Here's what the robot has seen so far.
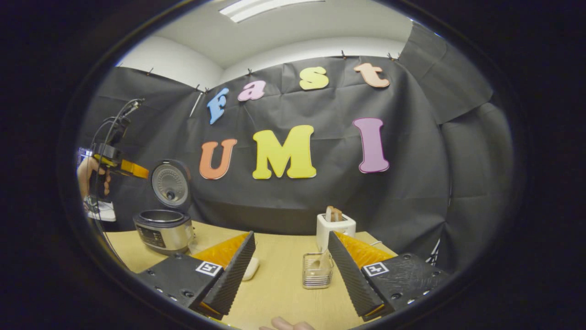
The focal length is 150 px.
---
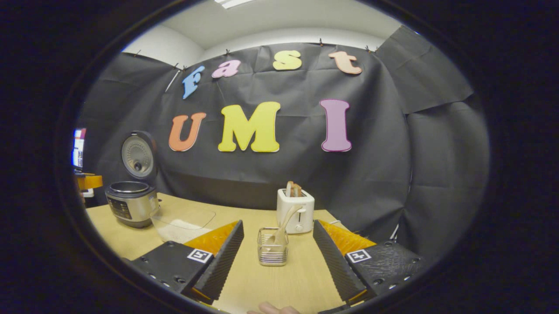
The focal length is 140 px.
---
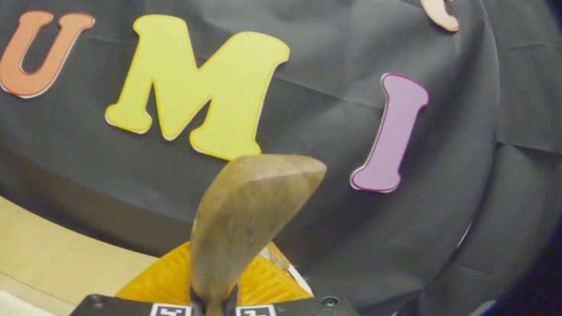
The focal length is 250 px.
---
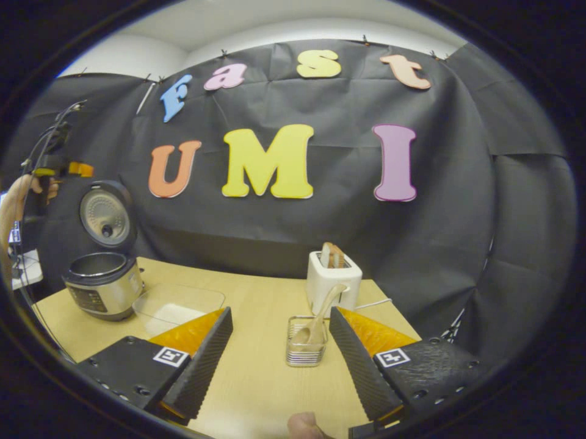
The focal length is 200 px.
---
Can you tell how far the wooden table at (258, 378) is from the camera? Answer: Relative to the camera, the wooden table at (258, 378) sits at a depth of 253 mm.
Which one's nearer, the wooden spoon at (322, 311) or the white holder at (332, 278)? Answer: Of the wooden spoon at (322, 311) and the white holder at (332, 278), the camera is closer to the wooden spoon.
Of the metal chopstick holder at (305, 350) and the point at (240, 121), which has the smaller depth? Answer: Measured from the camera, the closer of the metal chopstick holder at (305, 350) and the point at (240, 121) is the metal chopstick holder at (305, 350).
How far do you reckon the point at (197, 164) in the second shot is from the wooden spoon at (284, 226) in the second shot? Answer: distance from the point at (197, 164) in the second shot to the wooden spoon at (284, 226) in the second shot is roughly 687 mm
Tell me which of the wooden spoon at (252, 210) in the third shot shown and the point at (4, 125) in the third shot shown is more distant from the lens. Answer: When the wooden spoon at (252, 210) in the third shot shown and the point at (4, 125) in the third shot shown are compared by camera distance, the farther is the point at (4, 125) in the third shot shown.
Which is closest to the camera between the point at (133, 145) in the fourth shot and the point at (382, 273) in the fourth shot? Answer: Between the point at (133, 145) in the fourth shot and the point at (382, 273) in the fourth shot, the one closer to the camera is the point at (382, 273) in the fourth shot.
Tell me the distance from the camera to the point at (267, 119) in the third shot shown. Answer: The picture puts the point at (267, 119) in the third shot shown at a depth of 484 mm.
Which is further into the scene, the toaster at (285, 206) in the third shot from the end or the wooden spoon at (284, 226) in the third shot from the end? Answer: Out of the toaster at (285, 206) in the third shot from the end and the wooden spoon at (284, 226) in the third shot from the end, the one further from the camera is the toaster.
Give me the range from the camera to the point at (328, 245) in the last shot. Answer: The estimated depth of the point at (328, 245) in the last shot from the camera is 575 mm.
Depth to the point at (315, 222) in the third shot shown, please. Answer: Relative to the camera, the point at (315, 222) in the third shot shown sits at a depth of 547 mm.
